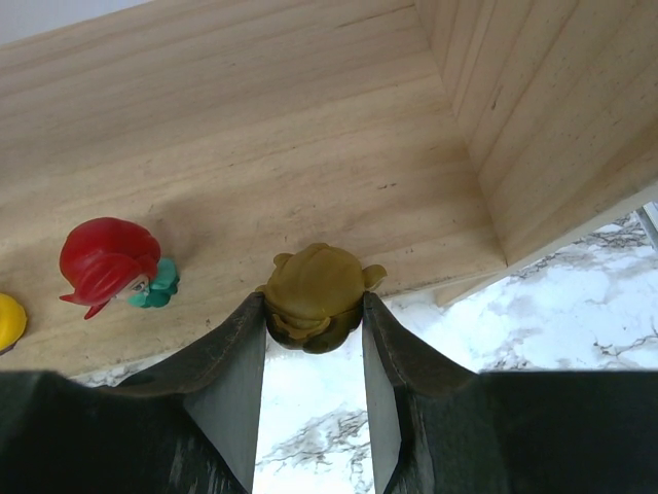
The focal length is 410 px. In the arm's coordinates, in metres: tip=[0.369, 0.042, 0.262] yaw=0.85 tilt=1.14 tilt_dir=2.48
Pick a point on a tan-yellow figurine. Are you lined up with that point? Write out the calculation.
Tan-yellow figurine: pixel (314, 290)
Spot straight below the gripper: (315, 302)
Gap right in the image ≈ 0.004 m
Gap up in the image ≈ 0.000 m
Image right, in the arm's axes = (cos(yaw), sin(yaw)) = (cos(0.85), sin(0.85)) = (0.660, 0.751)
Image up, in the arm's axes = (-sin(yaw), cos(yaw)) = (-0.751, 0.660)
Move = gap right × image right + gap up × image up = 0.004 × (0.660, 0.751) + 0.000 × (-0.751, 0.660) = (0.003, 0.003) m
New position = tip + move = (0.369, 0.042) + (0.003, 0.003) = (0.372, 0.045) m
Length of the move = √(0.003² + 0.003²) = 0.004 m
Lined up (within 0.02 m)? 0.004 < 0.02, so yes
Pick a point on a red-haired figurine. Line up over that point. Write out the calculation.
Red-haired figurine: pixel (110, 259)
Spot straight below the gripper: (315, 302)
Gap right in the image ≈ -0.073 m
Gap up in the image ≈ 0.015 m
Image right, in the arm's axes = (cos(yaw), sin(yaw)) = (cos(0.85), sin(0.85)) = (0.660, 0.751)
Image up, in the arm's axes = (-sin(yaw), cos(yaw)) = (-0.751, 0.660)
Move = gap right × image right + gap up × image up = -0.073 × (0.660, 0.751) + 0.015 × (-0.751, 0.660) = (-0.059, -0.045) m
New position = tip + move = (0.369, 0.042) + (-0.059, -0.045) = (0.310, -0.003) m
Length of the move = √((-0.059)² + (-0.045)²) = 0.074 m
Lined up to begin with (within 0.02 m)? 0.074 ≥ 0.02, so no
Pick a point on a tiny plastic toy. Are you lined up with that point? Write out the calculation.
Tiny plastic toy: pixel (12, 313)
Spot straight below the gripper: (315, 302)
Gap right in the image ≈ -0.144 m
Gap up in the image ≈ 0.001 m
Image right, in the arm's axes = (cos(yaw), sin(yaw)) = (cos(0.85), sin(0.85)) = (0.660, 0.751)
Image up, in the arm's axes = (-sin(yaw), cos(yaw)) = (-0.751, 0.660)
Move = gap right × image right + gap up × image up = -0.144 × (0.660, 0.751) + 0.001 × (-0.751, 0.660) = (-0.096, -0.107) m
New position = tip + move = (0.369, 0.042) + (-0.096, -0.107) = (0.273, -0.065) m
Length of the move = √((-0.096)² + (-0.107)²) = 0.144 m
Lined up (within 0.02 m)? 0.144 ≥ 0.02, so no
